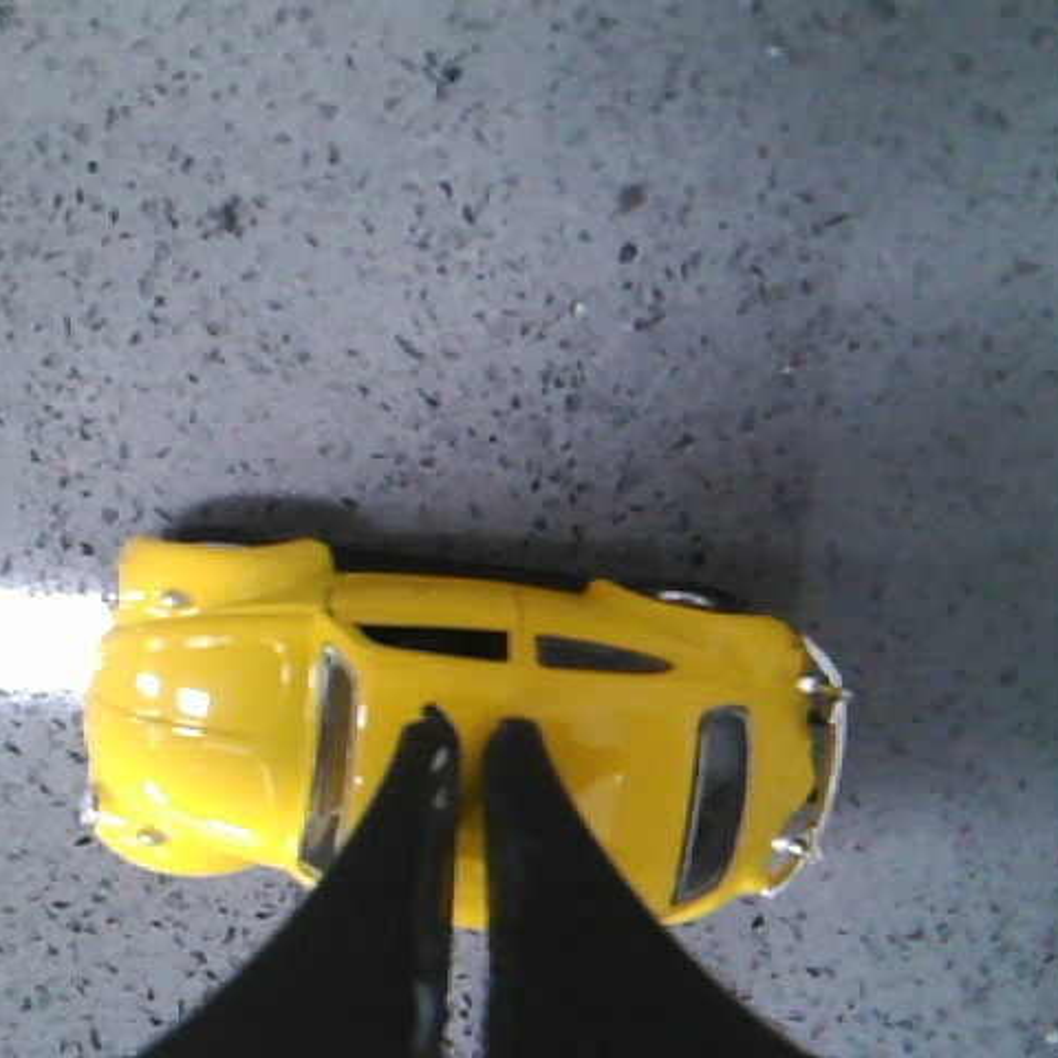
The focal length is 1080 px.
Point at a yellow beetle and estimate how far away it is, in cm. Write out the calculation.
Position in the image: (265, 673)
Endpoints: (90, 692), (838, 765)
Apparent size = √((838 - 90)² + (765 - 692)²) = 752 px
Real size ≈ 10.7 cm
Distance = focal length × real size / apparent size = 1080 × 10.7 / 752 = 15.4 cm
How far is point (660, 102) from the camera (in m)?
0.16
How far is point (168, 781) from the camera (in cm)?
14.5
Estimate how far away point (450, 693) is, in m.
0.13
